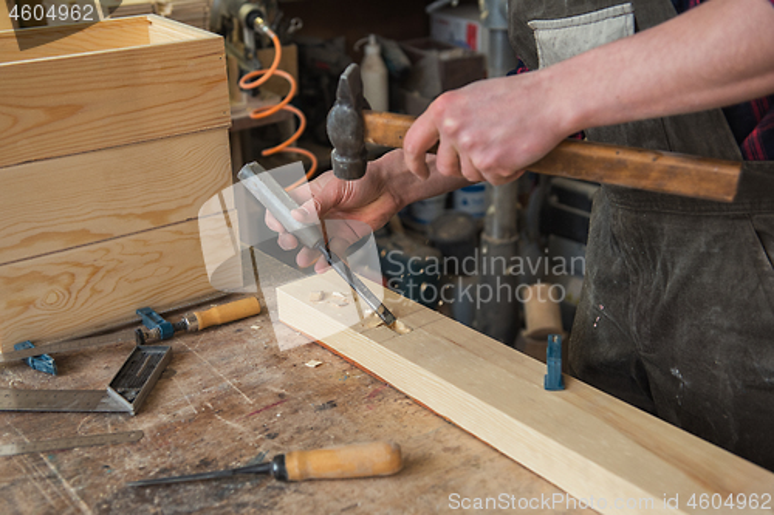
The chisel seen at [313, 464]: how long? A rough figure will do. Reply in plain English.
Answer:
Roughly 196 mm.
